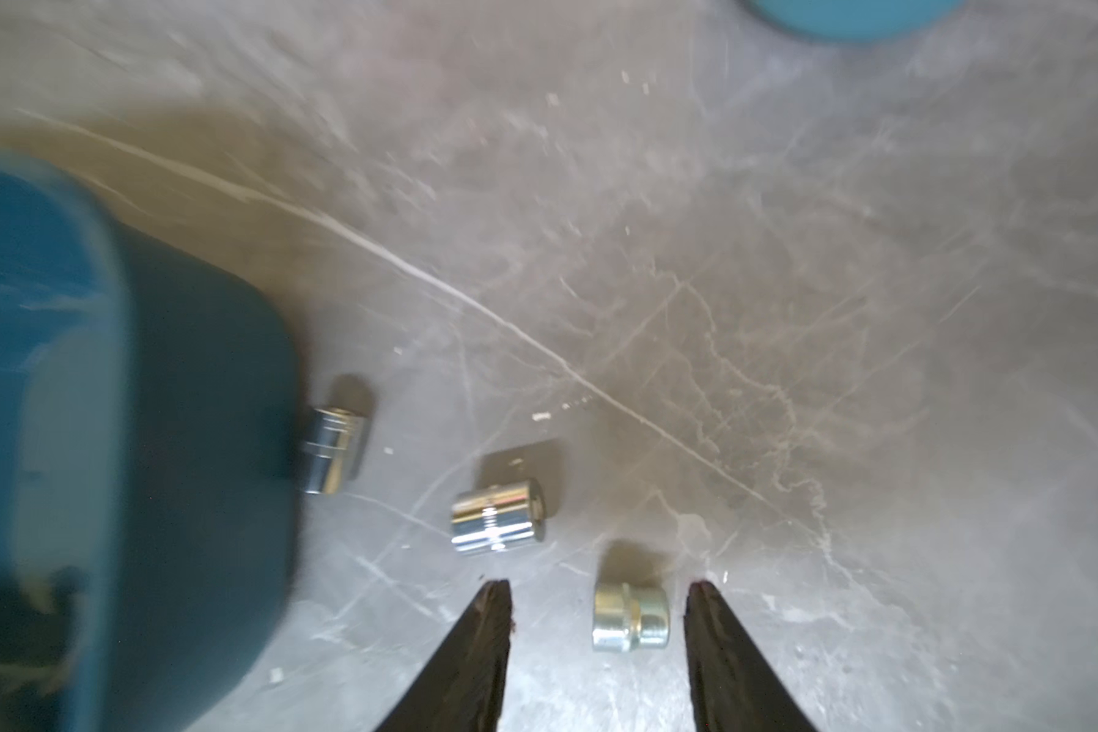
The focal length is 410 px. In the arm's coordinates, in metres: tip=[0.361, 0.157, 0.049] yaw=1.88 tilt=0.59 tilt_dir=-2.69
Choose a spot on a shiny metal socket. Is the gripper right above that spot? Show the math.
Shiny metal socket: pixel (633, 620)
Going straight down, the gripper lands at: (602, 544)
Gap right in the picture ≈ 0.011 m
Gap up in the picture ≈ -0.019 m
Picture right, in the arm's axes = (cos(yaw), sin(yaw)) = (cos(1.88), sin(1.88)) = (-0.304, 0.953)
Picture up, in the arm's axes = (-sin(yaw), cos(yaw)) = (-0.953, -0.304)
Move = gap right × picture right + gap up × picture up = 0.011 × (-0.304, 0.953) + (-0.019) × (-0.953, -0.304) = (0.015, 0.016) m
Target = tip + move = (0.361, 0.157) + (0.015, 0.016) = (0.376, 0.173) m
Distance to move = √(0.015² + 0.016²) = 0.022 m
Lined up (within 0.02 m)? 0.022 ≥ 0.02, so no
